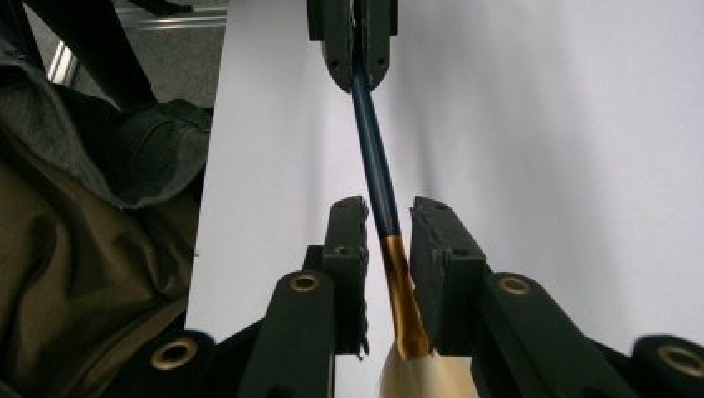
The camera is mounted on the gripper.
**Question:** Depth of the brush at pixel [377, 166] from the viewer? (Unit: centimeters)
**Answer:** 10.2

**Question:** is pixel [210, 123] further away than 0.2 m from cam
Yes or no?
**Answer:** yes

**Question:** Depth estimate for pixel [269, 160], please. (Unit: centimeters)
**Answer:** 22.1

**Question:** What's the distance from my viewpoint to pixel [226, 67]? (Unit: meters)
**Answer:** 0.249

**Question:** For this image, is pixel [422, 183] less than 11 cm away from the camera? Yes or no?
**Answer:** no

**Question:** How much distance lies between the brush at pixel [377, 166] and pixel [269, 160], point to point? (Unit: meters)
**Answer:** 0.133

